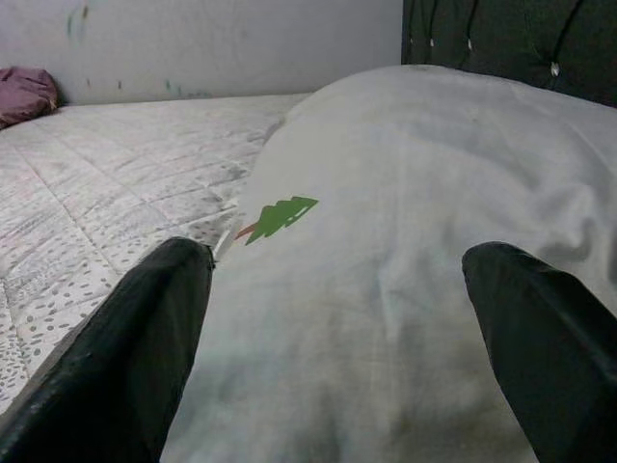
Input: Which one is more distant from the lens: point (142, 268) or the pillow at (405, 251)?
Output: The pillow at (405, 251).
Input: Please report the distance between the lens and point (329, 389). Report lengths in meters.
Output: Around 0.166 meters.
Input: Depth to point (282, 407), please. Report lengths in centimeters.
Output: Around 17.1 centimeters.
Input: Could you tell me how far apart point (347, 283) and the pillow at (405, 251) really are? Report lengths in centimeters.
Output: Around 3.1 centimeters.
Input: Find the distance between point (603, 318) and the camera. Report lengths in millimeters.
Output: Around 66 millimeters.
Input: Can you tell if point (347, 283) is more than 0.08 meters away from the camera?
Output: Yes.
